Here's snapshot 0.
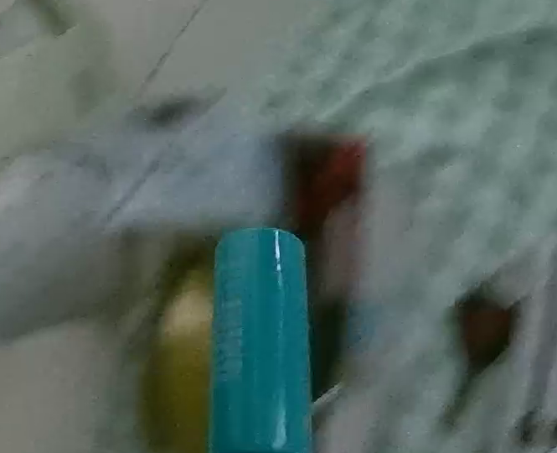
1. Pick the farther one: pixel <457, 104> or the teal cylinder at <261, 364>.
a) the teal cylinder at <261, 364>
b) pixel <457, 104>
b
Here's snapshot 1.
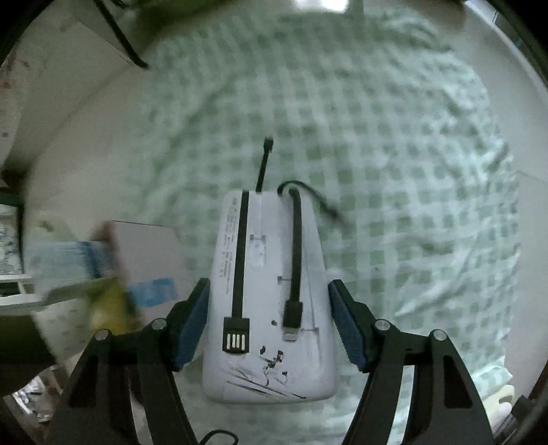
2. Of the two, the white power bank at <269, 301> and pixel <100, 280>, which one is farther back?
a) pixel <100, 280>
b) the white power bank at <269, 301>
a
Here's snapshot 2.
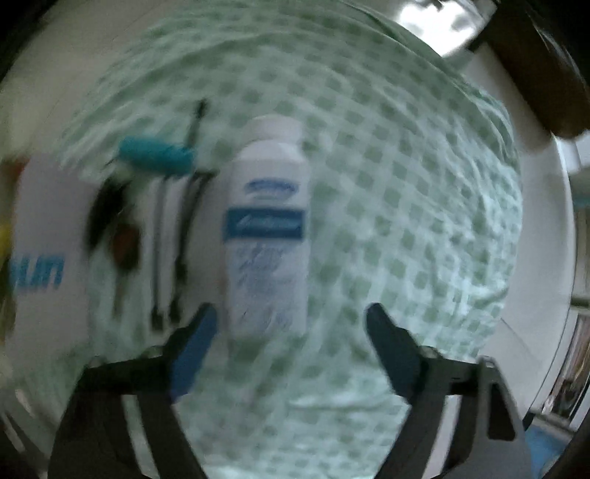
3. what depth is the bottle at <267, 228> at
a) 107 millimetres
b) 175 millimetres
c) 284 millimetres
a
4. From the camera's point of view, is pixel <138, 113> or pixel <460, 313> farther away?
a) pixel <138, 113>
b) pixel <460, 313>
b
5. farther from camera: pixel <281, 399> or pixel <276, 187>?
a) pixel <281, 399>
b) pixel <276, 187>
a
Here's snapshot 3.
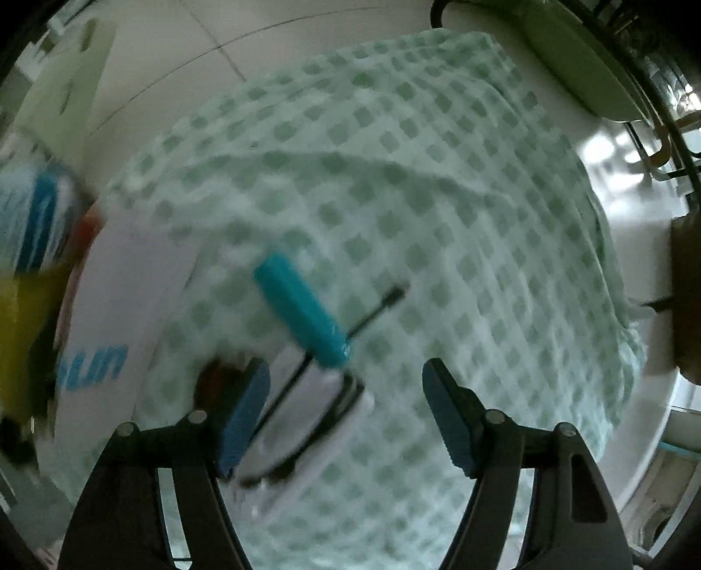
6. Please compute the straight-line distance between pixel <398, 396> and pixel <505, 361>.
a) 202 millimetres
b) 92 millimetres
b
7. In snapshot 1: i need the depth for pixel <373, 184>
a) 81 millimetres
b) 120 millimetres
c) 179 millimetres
c
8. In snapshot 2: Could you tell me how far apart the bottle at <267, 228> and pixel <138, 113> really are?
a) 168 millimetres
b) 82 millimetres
a
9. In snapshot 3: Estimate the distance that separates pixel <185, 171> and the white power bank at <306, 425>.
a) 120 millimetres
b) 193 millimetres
b
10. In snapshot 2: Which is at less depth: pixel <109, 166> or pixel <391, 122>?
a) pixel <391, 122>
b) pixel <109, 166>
b
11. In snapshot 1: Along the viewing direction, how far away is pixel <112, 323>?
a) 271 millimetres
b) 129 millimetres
b
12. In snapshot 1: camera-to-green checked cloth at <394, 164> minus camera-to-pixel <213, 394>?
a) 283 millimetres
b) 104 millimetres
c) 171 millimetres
b
